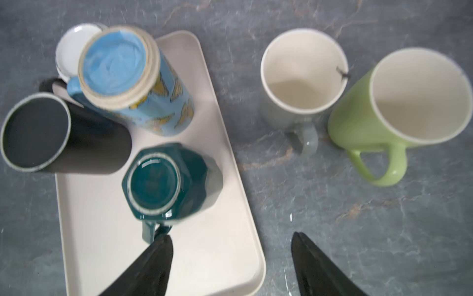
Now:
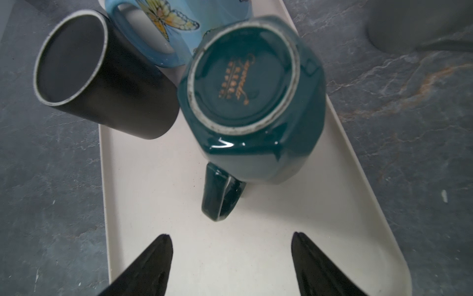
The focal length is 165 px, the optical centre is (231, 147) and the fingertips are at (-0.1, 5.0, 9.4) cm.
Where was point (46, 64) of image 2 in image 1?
[11, 133]
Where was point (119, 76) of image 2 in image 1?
[79, 141]
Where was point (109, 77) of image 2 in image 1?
[72, 145]
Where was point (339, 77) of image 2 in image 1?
[244, 139]
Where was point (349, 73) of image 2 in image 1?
[250, 137]
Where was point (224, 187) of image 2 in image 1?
[153, 229]
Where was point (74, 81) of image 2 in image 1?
[41, 150]
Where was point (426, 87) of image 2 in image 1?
[289, 151]
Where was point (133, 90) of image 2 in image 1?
[91, 145]
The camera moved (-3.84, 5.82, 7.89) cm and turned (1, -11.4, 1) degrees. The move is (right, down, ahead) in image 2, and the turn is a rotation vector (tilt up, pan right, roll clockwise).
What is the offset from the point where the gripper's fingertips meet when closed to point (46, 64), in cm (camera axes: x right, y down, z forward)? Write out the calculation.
Same point in image 1: (11, 133)
Lens distortion: small
With the camera's turn undone = (11, 133) rotated by (-1, 11.4, -1) degrees = (84, 141)
Shift in y = 141 - 64 = 77 px
Pixels from centre = 141 - 147 = -6 px
Depth = (focal length * move down - pixels from centre * move ahead) / shift = (165 * 5.82 - (-6) * 7.89) / 77 = (960.3 - (-47.34)) / 77 = 1007.64 / 77 = 13.1 cm
Right of the camera: about -14.7 cm
Down from the camera: about -6.2 cm
From the fingertips = (right, down, depth) - fingertips = (-14.7, -6.2, 13.1) - (-0.1, 5.0, 9.4) = (-14.6, -11.2, 3.7) cm
Between the fingers? no
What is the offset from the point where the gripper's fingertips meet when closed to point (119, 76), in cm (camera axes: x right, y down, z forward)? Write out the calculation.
Same point in image 1: (79, 141)
Lens distortion: small
With the camera's turn undone = (79, 141) rotated by (-1, 11.4, -1) degrees = (131, 147)
Shift in y = 147 - 76 = 71 px
Pixels from centre = 147 - 147 = 0 px
Depth = (focal length * move down - pixels from centre * move ahead) / shift = (165 * 5.82 - 0 * 7.89) / 71 = (960.3 - 0) / 71 = 960.3 / 71 = 13.5 cm
Right of the camera: about -9.1 cm
Down from the camera: about -5.4 cm
From the fingertips = (right, down, depth) - fingertips = (-9.1, -5.4, 13.5) - (-0.1, 5.0, 9.4) = (-9.0, -10.4, 4.1) cm
Between the fingers? no
